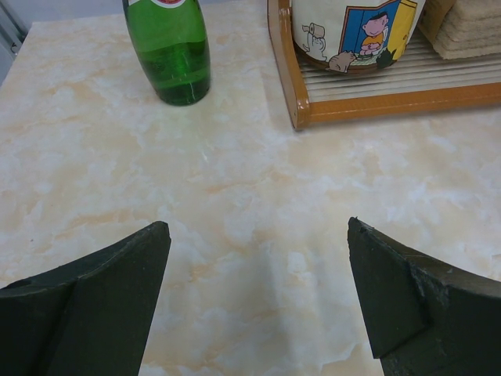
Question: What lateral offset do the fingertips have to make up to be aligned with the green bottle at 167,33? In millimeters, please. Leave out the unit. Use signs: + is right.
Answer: -74

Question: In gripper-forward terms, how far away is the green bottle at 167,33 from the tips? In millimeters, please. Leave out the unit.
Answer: 177

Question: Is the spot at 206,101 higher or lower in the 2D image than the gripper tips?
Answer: higher

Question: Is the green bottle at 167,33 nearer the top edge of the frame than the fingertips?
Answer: yes

